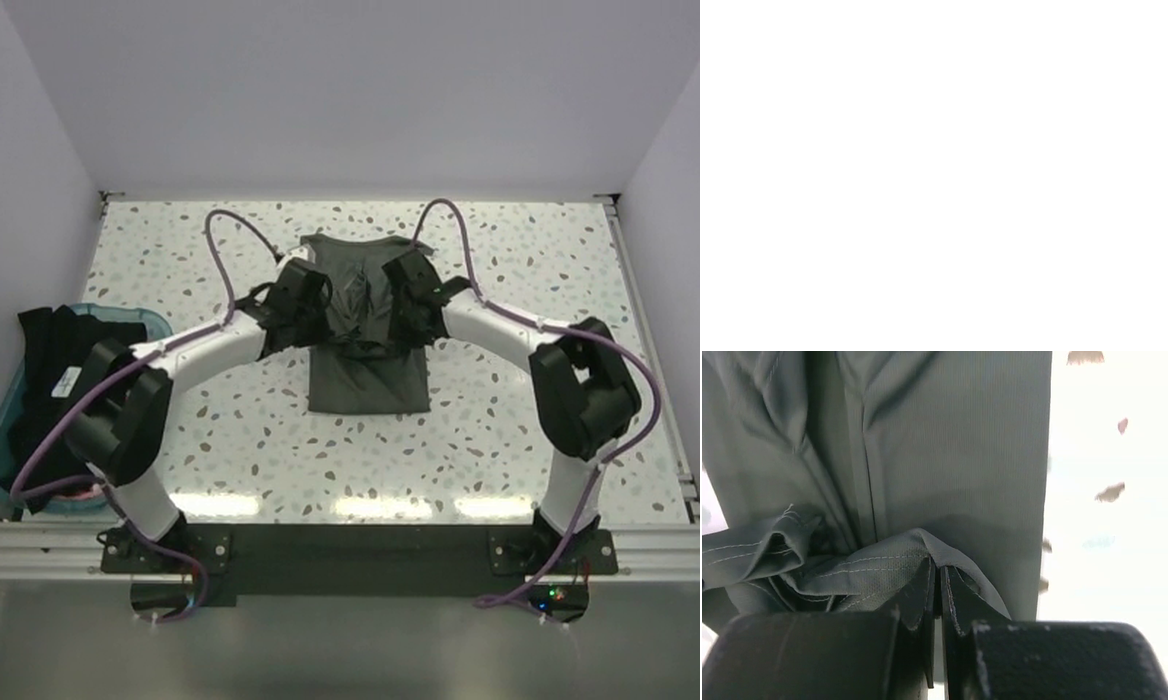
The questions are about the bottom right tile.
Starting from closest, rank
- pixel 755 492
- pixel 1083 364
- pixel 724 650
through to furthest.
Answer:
pixel 724 650 < pixel 1083 364 < pixel 755 492

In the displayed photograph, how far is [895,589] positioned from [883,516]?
0.177 feet

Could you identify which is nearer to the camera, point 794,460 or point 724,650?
point 724,650

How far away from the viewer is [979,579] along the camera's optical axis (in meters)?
0.154

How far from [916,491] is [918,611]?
4.18 inches

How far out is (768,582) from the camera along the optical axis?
15.1cm

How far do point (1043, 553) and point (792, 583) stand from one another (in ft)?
0.475

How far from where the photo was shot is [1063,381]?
0.142 metres

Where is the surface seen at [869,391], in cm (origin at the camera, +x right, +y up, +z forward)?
(-3.7, 7.1, 14.6)

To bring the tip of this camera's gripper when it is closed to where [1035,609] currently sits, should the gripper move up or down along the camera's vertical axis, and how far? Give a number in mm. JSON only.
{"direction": "down", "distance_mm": 35}

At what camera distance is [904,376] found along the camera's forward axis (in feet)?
0.473

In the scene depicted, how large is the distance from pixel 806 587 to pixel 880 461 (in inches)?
3.17

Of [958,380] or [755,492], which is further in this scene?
[755,492]

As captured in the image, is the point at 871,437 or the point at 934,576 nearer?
the point at 934,576

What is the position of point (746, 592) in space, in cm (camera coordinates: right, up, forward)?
(-10.1, -3.3, 14.7)

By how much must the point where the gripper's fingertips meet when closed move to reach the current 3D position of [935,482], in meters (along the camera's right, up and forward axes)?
(-0.001, 0.046, 0.021)

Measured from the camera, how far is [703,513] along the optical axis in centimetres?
21.5

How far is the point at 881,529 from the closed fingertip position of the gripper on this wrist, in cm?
5.4

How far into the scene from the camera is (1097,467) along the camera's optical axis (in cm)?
15.5

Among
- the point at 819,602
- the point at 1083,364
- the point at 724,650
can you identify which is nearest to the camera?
the point at 724,650

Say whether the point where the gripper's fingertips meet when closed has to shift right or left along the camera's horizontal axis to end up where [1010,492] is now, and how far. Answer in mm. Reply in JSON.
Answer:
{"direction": "right", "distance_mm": 42}

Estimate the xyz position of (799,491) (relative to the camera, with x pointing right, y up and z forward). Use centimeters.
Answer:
(-9.0, 2.5, 18.1)

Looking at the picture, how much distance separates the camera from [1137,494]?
0.156 meters

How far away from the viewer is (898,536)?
15.4cm

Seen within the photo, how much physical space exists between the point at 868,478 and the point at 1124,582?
17.1cm

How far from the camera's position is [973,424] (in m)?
0.156

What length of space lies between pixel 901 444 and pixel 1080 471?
0.102 metres
